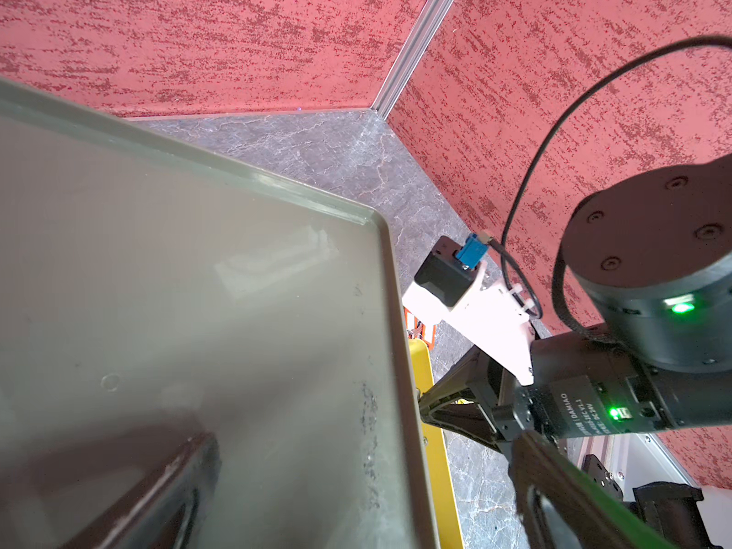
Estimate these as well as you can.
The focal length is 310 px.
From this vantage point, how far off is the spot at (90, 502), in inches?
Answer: That's 3.2 inches.
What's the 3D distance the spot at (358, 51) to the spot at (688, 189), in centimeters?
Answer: The distance is about 60.5 centimeters.
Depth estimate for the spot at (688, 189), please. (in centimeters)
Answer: About 11.6 centimeters from the camera.
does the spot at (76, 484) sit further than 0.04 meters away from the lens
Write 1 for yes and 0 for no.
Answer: 1
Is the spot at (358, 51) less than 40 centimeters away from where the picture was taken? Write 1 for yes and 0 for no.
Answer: 0
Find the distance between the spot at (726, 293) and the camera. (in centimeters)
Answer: Its depth is about 10.1 centimeters.
